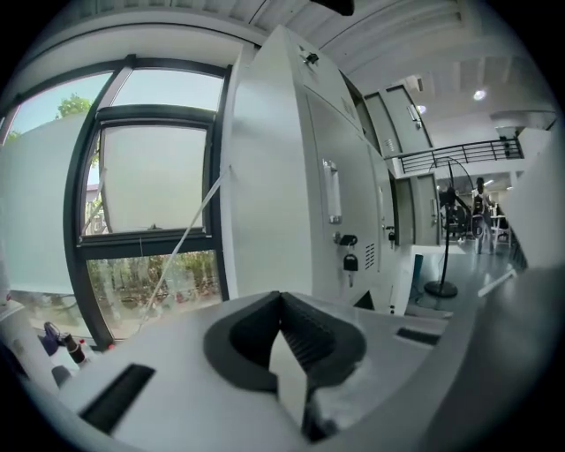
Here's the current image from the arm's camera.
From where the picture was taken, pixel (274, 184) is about 24.2 centimetres away.
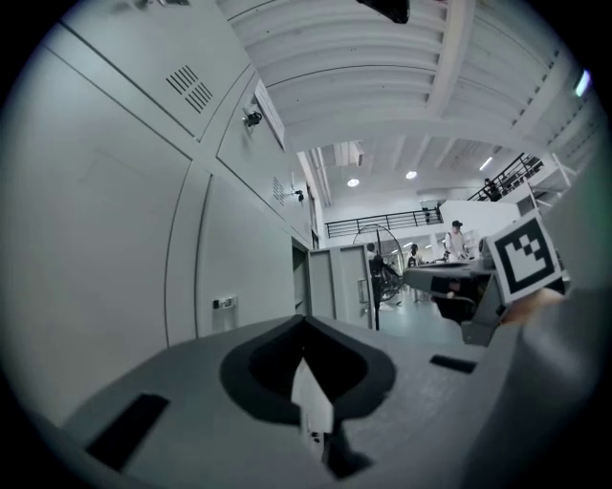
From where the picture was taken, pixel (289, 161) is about 49.6 centimetres away.
